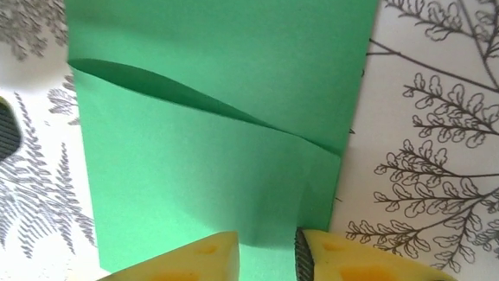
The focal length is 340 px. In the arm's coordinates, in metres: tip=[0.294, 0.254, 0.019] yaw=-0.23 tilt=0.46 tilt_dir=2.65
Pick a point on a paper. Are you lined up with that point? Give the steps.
Paper: pixel (220, 22)
Where the gripper would land: (279, 230)
Gap right in the image ≈ -0.016 m
Gap up in the image ≈ 0.059 m
Image right, in the arm's axes = (cos(yaw), sin(yaw)) = (cos(-0.23), sin(-0.23)) = (0.974, -0.228)
Image up, in the arm's axes = (-sin(yaw), cos(yaw)) = (0.228, 0.974)
Move = gap right * image right + gap up * image up = -0.016 * (0.974, -0.228) + 0.059 * (0.228, 0.974) = (-0.002, 0.061) m
Goal = tip + move = (0.294, 0.254) + (-0.002, 0.061) = (0.292, 0.315) m
Length of the move = sqrt((-0.002)^2 + 0.061^2) = 0.061 m
Lined up (within 0.02 m)? 0.061 >= 0.02, so no
